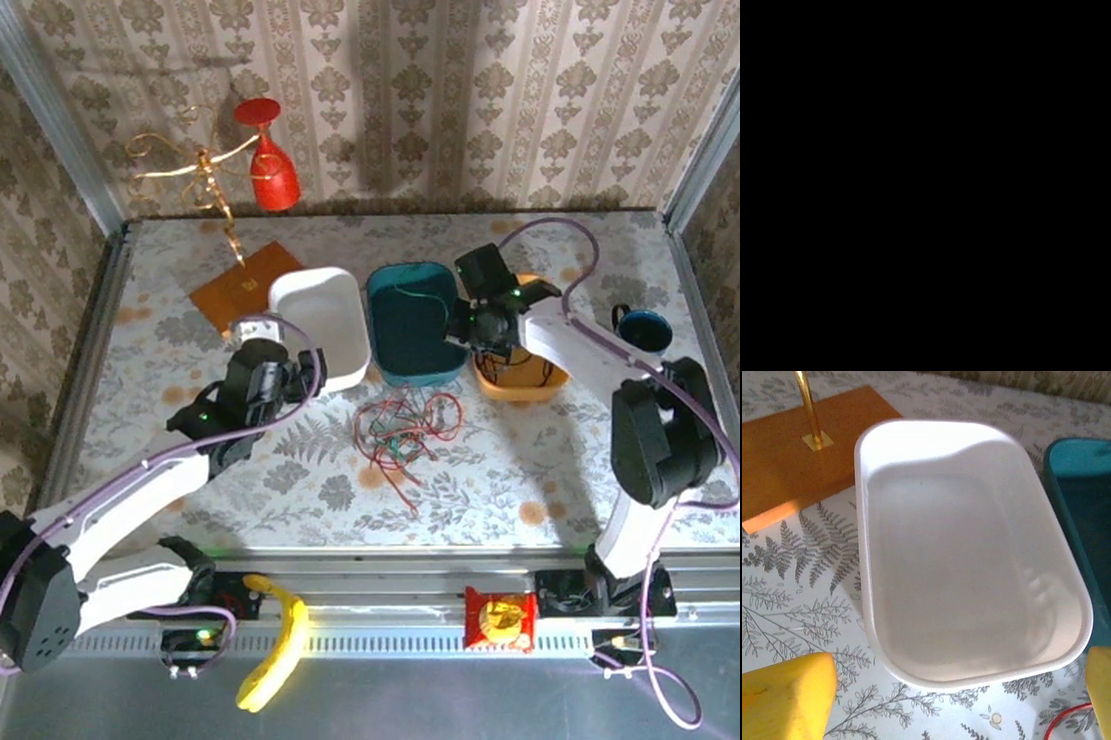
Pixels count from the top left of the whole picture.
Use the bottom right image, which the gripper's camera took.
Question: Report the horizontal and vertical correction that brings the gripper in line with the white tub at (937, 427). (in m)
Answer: Jog 0.020 m left and 0.056 m up.

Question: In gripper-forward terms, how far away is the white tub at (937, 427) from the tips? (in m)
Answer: That'd be 0.256 m.

